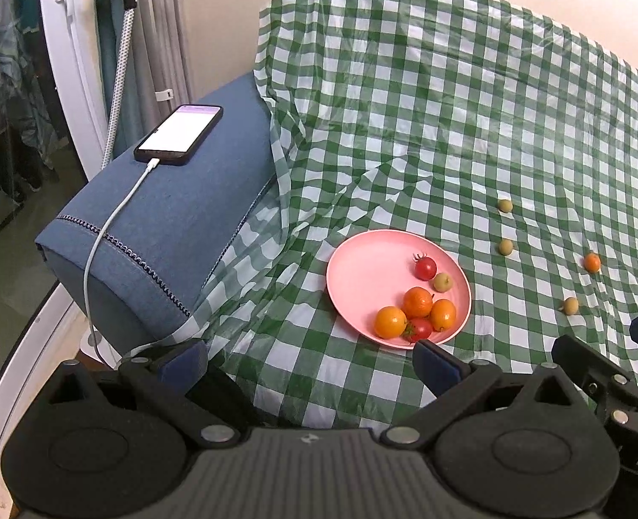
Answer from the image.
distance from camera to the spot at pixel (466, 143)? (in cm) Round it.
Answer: 62 cm
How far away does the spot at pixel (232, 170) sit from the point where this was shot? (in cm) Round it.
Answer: 40 cm
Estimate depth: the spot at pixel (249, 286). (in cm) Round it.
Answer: 39 cm
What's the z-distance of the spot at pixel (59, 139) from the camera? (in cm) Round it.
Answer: 104 cm
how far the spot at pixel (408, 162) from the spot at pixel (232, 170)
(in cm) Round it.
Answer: 39 cm
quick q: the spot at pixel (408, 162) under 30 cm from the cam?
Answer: no
